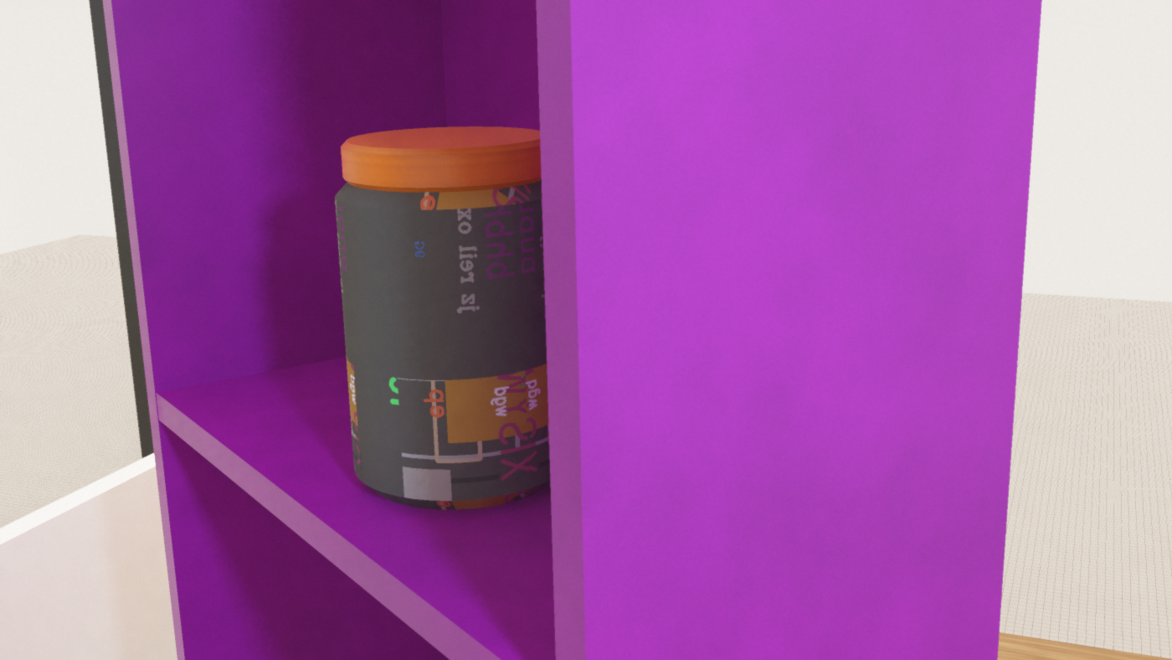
I'm checking: the jar at x=445, y=314 further than 20 centimetres from the camera? Answer: Yes
Which of the surface at x=110, y=155 and the surface at x=293, y=358 is at the front, depth-wise? Answer: The surface at x=293, y=358
Compared with the surface at x=107, y=123, is the surface at x=1000, y=55 farther from the camera? Answer: No
Would the surface at x=120, y=417 be farther from the viewpoint than the surface at x=1082, y=497? Answer: Yes
Camera-to-surface at x=645, y=209 range? No need to be exact. Spell it out. Answer: Thirty centimetres
How distant is the surface at x=120, y=417 from the jar at x=445, y=314? No need to be exact. Spell it out. Answer: Three hundred thirty centimetres
how far the surface at x=645, y=209 from the surface at x=1000, y=55
No need to be exact. Spell it out. Answer: Thirteen centimetres
